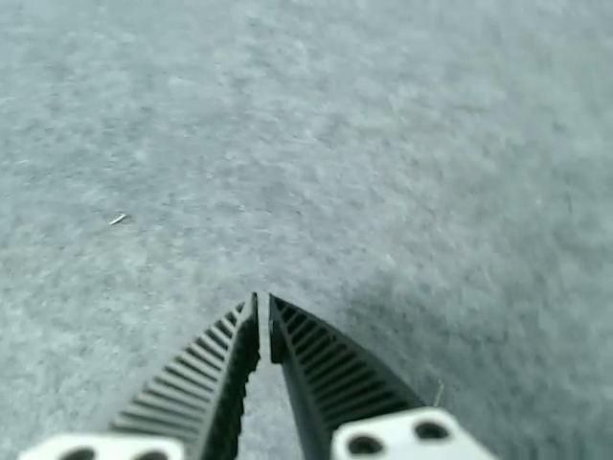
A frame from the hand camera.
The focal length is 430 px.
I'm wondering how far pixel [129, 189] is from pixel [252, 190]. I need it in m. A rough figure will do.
roughly 0.05 meters

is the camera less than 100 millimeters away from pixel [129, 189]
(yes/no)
No

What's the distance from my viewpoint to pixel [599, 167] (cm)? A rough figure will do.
Roughly 17 centimeters from the viewpoint.

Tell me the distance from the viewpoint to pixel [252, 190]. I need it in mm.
Around 177 millimeters.

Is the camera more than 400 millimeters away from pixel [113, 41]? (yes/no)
No

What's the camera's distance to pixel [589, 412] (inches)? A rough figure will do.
Depth: 6 inches.

